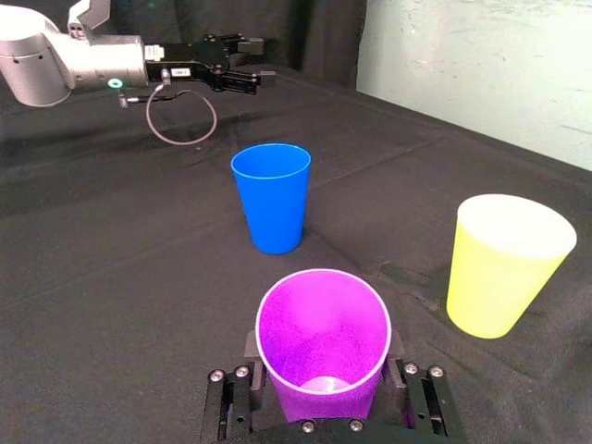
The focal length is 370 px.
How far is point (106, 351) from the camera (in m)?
0.25
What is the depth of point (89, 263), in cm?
32.0
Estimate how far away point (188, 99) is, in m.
0.69
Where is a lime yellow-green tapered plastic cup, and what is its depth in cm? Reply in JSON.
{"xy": [519, 254], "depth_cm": 19.0}
